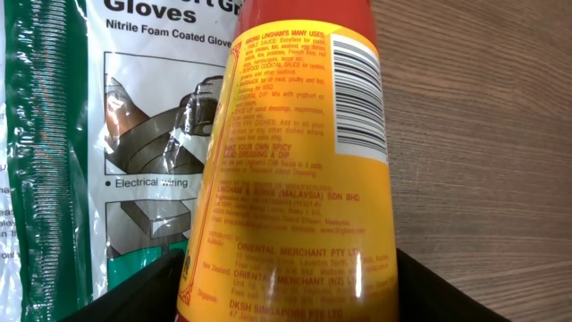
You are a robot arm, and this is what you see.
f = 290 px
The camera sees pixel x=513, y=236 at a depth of 218 millimetres.
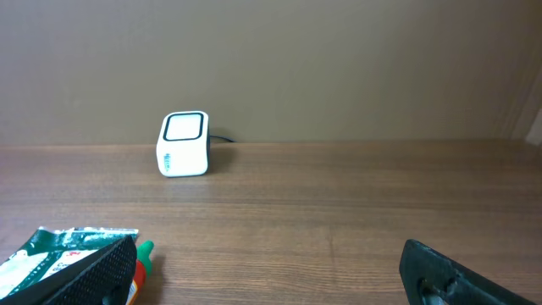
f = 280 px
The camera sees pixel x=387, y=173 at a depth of 496 millimetres.
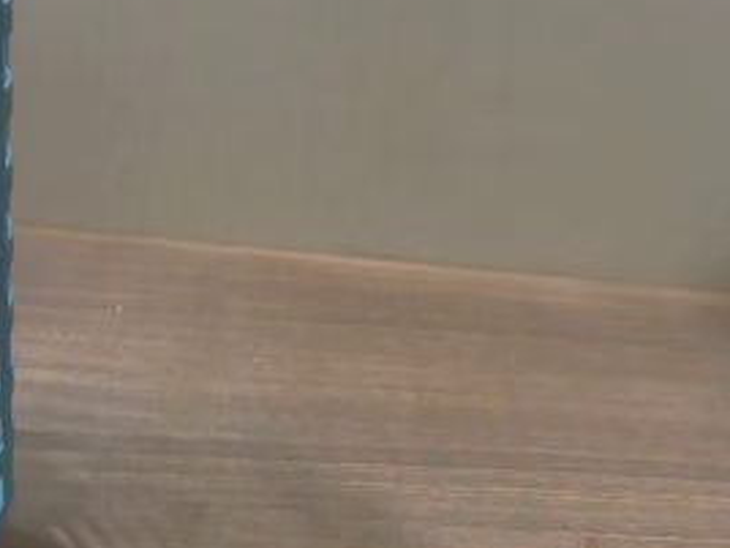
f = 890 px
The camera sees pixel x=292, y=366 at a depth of 491 millimetres.
